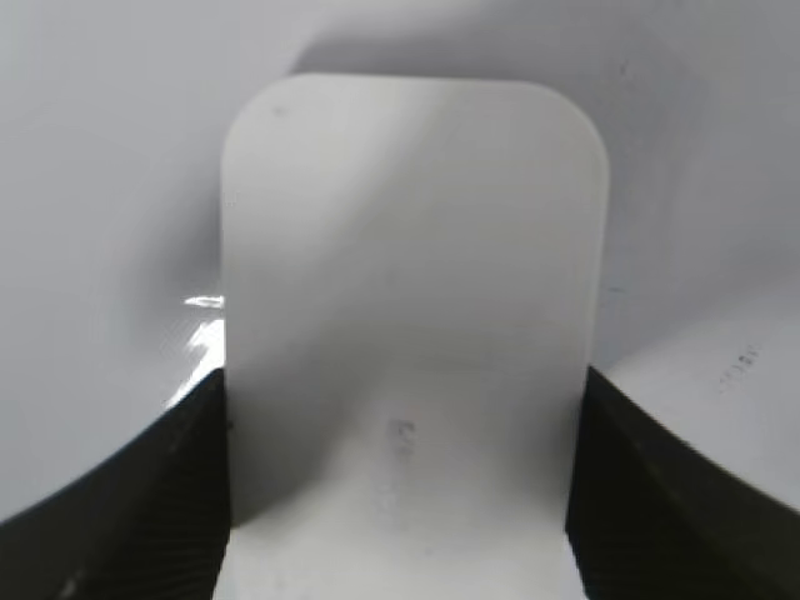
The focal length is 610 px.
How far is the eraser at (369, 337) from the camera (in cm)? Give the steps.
Physical span ≈ 6.1 cm
Endpoints: (226, 335), (591, 341)
Apparent span = √((591 − 226)² + (341 − 335)²) = 365 px
Distance = focal length × physical span ÷ apparent span = 610 × 6.1 ÷ 365 = 10.2 cm
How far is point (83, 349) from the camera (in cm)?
14.9
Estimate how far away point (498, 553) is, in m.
0.11
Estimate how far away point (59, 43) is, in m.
0.13
